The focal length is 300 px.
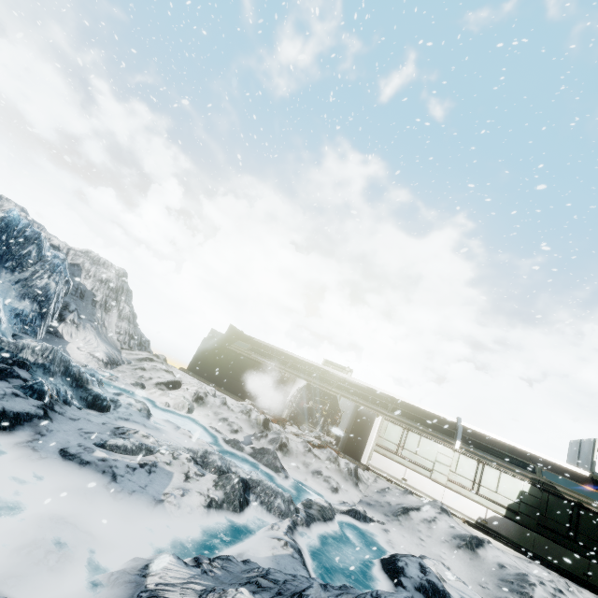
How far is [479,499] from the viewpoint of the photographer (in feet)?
45.8

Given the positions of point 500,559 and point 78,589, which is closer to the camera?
point 78,589

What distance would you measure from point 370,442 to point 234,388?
947 cm

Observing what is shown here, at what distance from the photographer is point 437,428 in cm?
2036

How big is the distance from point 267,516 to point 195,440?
13.3 feet

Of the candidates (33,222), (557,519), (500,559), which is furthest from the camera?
(33,222)

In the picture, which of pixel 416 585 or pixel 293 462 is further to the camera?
pixel 293 462

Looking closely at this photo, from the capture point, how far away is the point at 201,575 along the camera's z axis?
3854 millimetres

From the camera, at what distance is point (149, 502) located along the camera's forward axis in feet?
17.8

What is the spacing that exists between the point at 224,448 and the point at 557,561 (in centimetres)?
1446

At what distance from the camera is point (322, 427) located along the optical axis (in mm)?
25594

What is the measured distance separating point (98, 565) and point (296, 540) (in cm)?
432

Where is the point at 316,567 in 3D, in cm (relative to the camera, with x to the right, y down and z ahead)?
(37, 573, 638)

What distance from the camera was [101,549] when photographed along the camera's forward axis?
4016 mm

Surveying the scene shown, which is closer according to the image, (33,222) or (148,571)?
(148,571)

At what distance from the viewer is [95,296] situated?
19438 mm

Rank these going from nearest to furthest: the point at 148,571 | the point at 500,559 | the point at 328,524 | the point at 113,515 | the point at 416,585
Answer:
1. the point at 148,571
2. the point at 113,515
3. the point at 416,585
4. the point at 328,524
5. the point at 500,559

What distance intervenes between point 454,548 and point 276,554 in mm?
8332

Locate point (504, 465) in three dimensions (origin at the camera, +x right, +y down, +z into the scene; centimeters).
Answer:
(998, 812, 1455)

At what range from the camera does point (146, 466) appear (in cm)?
624

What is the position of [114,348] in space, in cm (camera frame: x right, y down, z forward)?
(-1134, 301, 1838)

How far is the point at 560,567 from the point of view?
12227 millimetres

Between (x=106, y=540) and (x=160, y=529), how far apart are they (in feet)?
3.34
